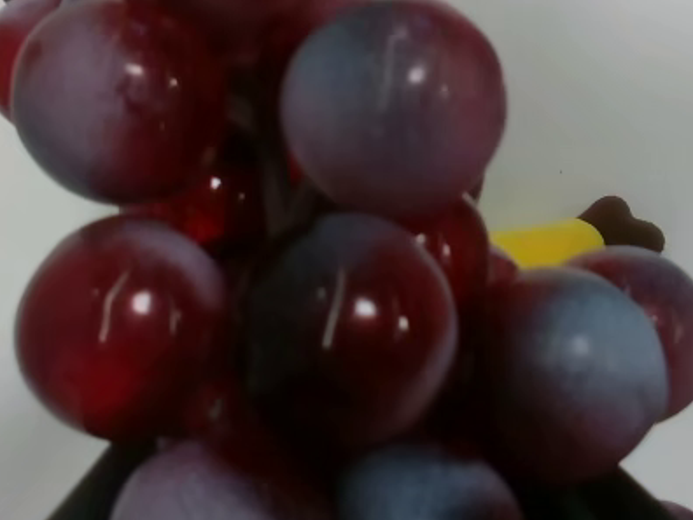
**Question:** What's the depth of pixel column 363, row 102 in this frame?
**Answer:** 0.089 m

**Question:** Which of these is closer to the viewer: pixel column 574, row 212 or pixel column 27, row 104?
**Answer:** pixel column 27, row 104

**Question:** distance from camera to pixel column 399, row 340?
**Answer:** 0.089 m

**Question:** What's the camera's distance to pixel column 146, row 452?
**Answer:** 0.100 m

